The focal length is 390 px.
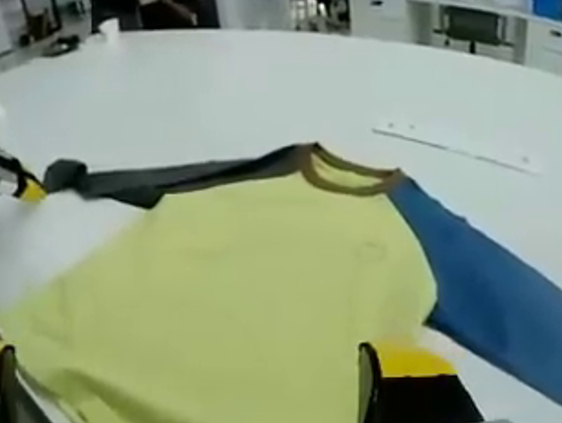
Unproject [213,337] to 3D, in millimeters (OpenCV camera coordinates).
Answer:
(-53, 107, 312)

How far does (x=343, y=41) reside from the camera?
107.2cm

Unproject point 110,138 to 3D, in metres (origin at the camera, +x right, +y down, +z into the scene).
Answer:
(-0.304, -0.132, 0.643)

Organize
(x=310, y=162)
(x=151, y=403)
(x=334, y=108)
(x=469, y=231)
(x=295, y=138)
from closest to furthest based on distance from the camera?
(x=151, y=403) → (x=469, y=231) → (x=310, y=162) → (x=295, y=138) → (x=334, y=108)

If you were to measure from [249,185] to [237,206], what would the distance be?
4.3 centimetres

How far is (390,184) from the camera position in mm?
472

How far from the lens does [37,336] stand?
0.979 feet

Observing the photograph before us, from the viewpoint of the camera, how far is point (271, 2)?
3.117 metres

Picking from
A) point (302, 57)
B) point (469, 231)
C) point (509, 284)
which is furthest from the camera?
point (302, 57)

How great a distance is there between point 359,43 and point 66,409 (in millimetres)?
1109

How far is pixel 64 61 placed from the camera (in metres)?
1.257

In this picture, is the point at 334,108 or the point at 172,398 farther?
the point at 334,108

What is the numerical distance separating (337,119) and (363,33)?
199.7cm

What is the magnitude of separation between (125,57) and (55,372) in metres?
1.144

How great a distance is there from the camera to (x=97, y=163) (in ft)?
1.863

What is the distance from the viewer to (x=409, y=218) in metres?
0.422

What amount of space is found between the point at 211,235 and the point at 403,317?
21.8 cm

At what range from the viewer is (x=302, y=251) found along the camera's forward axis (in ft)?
1.294

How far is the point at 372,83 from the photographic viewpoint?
2.547ft

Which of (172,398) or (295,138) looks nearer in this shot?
(172,398)

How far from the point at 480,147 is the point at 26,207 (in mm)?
695

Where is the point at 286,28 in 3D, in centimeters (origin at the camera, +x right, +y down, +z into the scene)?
(11.6, -170.7, 338.5)
